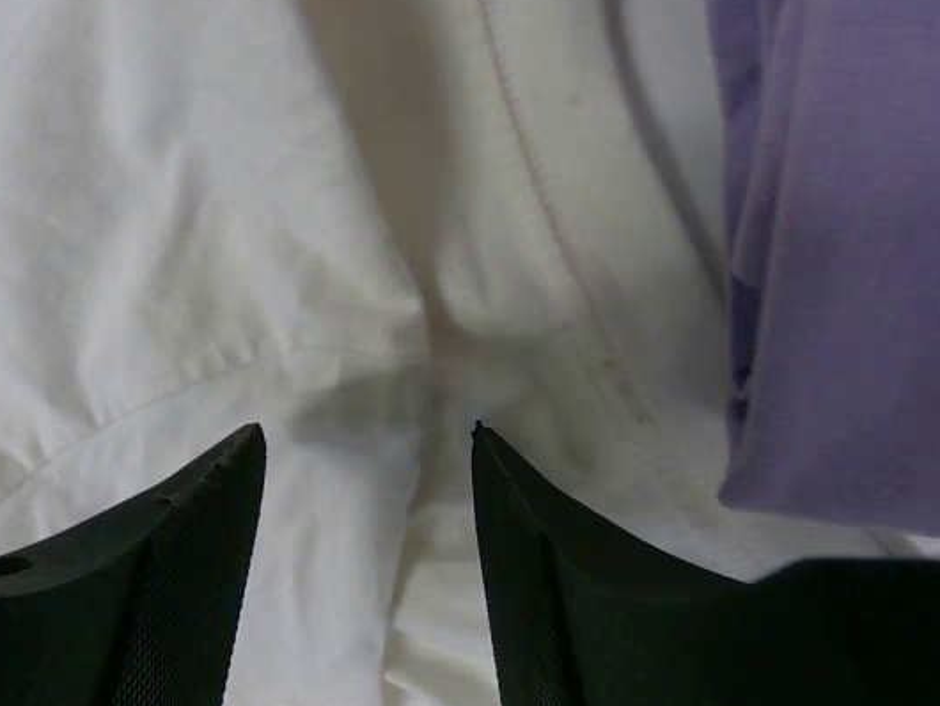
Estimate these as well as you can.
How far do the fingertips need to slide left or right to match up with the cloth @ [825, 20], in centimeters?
right 5.2

